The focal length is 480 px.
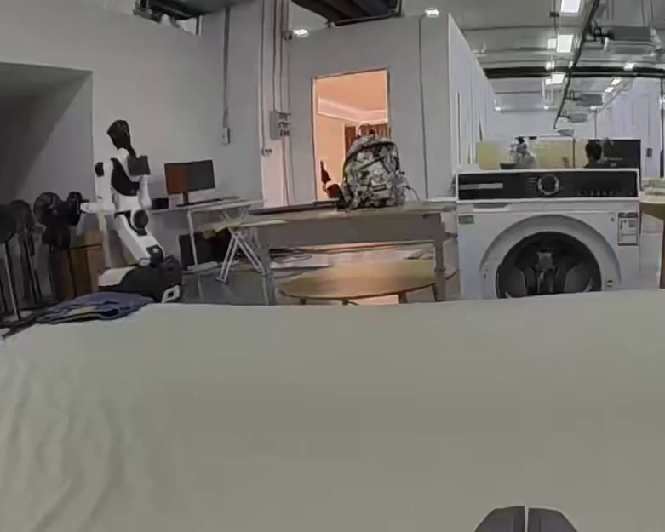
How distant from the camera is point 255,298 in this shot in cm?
417.8

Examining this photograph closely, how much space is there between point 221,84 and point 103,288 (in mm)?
3630

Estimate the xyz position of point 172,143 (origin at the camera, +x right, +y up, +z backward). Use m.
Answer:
(-2.093, 1.500, -5.984)

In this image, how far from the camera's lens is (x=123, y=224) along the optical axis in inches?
156.31

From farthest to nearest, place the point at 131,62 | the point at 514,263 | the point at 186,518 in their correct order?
the point at 131,62 > the point at 514,263 > the point at 186,518

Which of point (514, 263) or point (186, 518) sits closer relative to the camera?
point (186, 518)

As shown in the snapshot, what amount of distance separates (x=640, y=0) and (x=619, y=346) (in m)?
9.495

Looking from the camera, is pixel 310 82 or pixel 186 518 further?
pixel 310 82

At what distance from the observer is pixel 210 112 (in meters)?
6.565

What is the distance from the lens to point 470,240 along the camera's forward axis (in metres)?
1.498

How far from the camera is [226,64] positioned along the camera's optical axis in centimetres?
640.4

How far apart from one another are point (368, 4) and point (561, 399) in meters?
6.338

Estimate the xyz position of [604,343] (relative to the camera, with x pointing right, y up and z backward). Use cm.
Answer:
(41.7, -12.1, -66.1)

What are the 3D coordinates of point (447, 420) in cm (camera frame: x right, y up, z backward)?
(12.5, -17.8, -52.6)

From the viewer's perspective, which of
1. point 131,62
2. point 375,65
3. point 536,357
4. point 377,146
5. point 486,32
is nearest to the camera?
point 536,357

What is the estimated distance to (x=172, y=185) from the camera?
5.565m

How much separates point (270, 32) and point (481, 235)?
5961 mm

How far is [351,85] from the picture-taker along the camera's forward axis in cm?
695.3

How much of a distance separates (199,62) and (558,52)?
236.34 inches

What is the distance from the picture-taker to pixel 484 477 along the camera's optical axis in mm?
406

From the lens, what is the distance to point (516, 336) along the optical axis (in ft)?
2.481

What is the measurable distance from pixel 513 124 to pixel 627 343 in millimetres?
8086

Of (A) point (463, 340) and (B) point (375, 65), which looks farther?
(B) point (375, 65)
